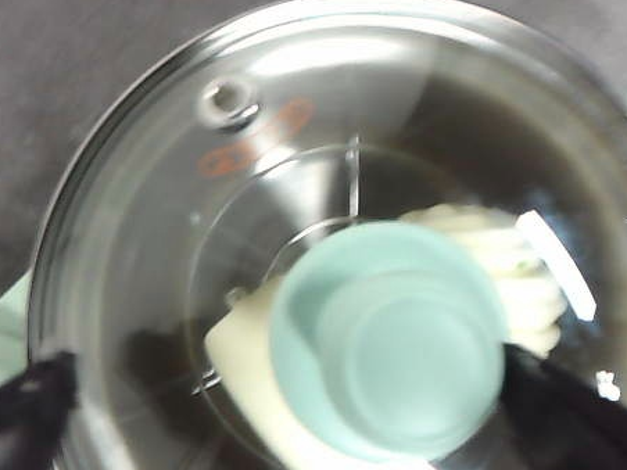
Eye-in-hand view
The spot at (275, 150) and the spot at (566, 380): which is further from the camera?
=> the spot at (275, 150)
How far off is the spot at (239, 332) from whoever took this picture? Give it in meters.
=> about 0.173 m
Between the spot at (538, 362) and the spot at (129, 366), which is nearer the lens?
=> the spot at (538, 362)
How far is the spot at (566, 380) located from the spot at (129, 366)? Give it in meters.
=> about 0.106 m
